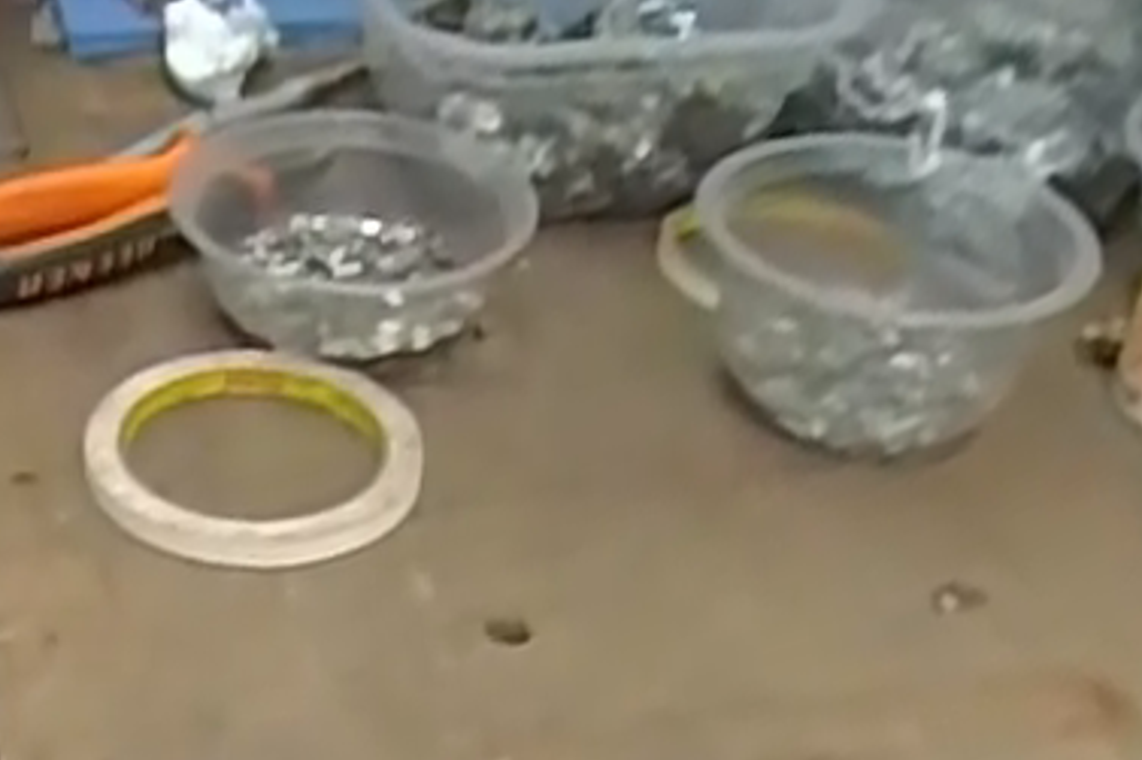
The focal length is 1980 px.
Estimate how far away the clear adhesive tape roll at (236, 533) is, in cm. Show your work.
Opposite edges: (83, 458), (425, 458)
Physical span ≈ 10.1 cm
Span in the image = 425 − 83 = 342 px
Depth = focal length × physical span / span in the image = 1980 × 10.1 / 342 = 58.5 cm
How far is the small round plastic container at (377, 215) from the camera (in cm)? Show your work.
Opposite edges: (173, 220), (539, 220)
Physical span ≈ 12.2 cm
Span in the image = 539 − 173 = 366 px
Depth = focal length × physical span / span in the image = 1980 × 12.2 / 366 = 66.0 cm
